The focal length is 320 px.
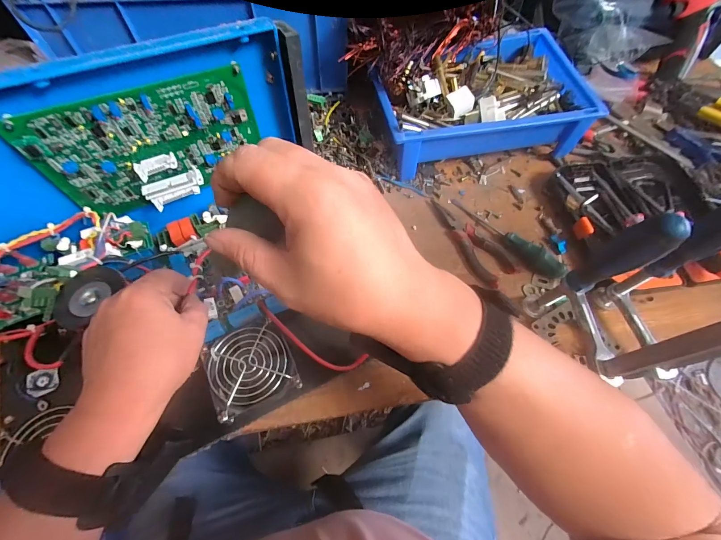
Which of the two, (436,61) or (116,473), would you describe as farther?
(436,61)

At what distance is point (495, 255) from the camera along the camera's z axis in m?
0.43

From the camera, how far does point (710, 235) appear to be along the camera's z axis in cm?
28.1

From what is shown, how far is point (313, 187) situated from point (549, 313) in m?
0.37

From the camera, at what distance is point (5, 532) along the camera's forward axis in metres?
0.18

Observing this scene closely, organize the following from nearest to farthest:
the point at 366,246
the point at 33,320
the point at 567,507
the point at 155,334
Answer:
the point at 366,246 → the point at 567,507 → the point at 155,334 → the point at 33,320

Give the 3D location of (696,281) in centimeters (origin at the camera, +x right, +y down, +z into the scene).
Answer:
(42.3, 1.5, 40.1)

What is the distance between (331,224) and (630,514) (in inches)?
8.63

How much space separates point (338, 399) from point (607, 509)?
0.24 m

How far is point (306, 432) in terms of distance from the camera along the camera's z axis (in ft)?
3.34

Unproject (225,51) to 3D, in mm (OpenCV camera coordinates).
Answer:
(-128, -207, 302)

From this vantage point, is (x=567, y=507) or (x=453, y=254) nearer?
(x=567, y=507)

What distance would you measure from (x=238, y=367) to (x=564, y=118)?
1.750 ft

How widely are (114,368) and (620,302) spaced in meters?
0.51

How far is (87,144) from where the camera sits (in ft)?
0.98

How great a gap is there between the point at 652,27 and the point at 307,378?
0.90m

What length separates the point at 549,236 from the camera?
456 mm

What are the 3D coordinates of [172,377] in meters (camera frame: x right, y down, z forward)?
(-0.134, 0.077, 0.226)

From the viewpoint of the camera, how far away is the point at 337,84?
0.57 metres

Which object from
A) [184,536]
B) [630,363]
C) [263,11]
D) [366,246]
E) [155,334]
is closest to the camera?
[366,246]

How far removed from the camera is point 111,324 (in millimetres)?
224

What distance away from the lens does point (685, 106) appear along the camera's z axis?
55.3 centimetres

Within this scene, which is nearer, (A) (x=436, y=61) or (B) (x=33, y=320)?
(B) (x=33, y=320)
